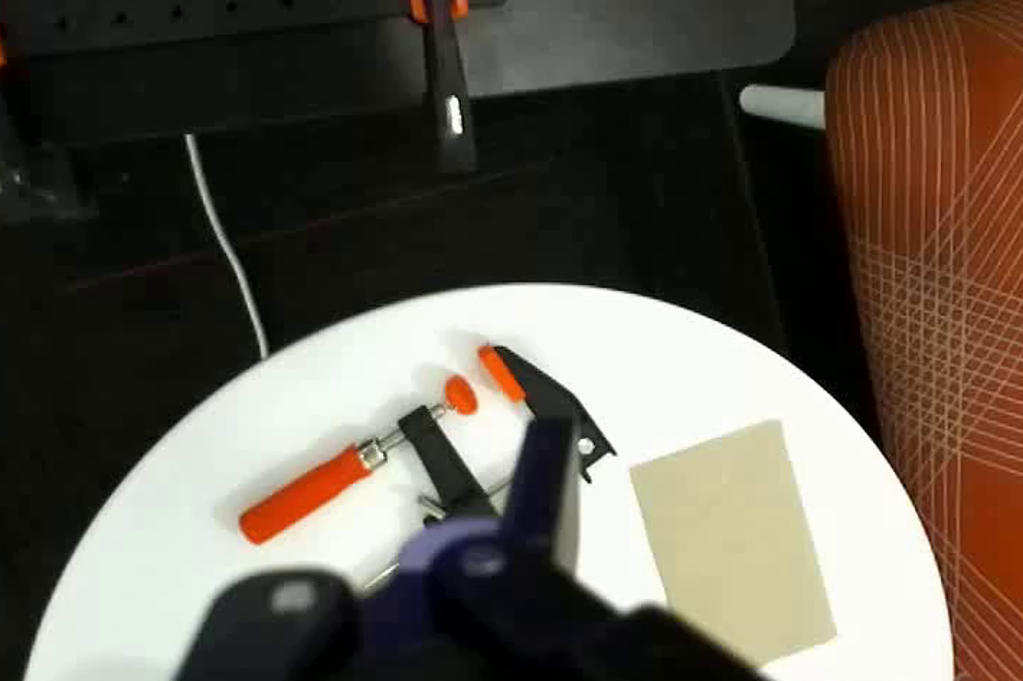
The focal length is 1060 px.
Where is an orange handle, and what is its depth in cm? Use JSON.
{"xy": [336, 475], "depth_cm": 62.0}
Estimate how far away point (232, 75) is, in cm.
52.9
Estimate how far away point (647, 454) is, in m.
0.680
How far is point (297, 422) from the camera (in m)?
0.627
